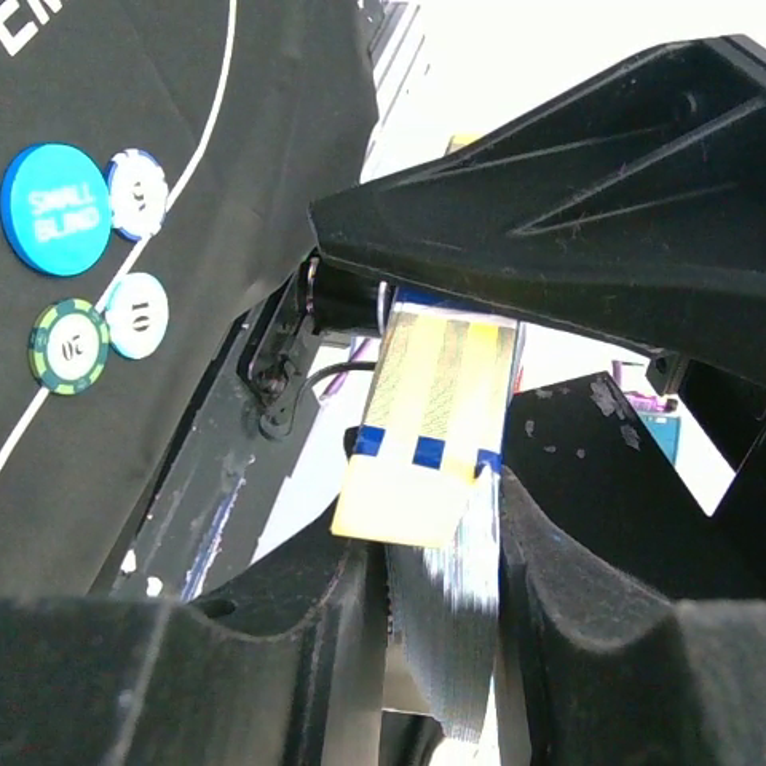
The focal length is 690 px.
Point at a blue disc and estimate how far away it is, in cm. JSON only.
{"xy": [53, 192], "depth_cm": 26.3}
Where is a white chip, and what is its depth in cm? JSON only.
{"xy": [138, 187], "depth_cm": 31.1}
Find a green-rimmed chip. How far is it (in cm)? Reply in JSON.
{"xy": [67, 342], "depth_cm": 28.3}
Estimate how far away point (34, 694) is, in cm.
3.2
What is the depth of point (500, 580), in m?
0.10
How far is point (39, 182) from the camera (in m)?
0.26
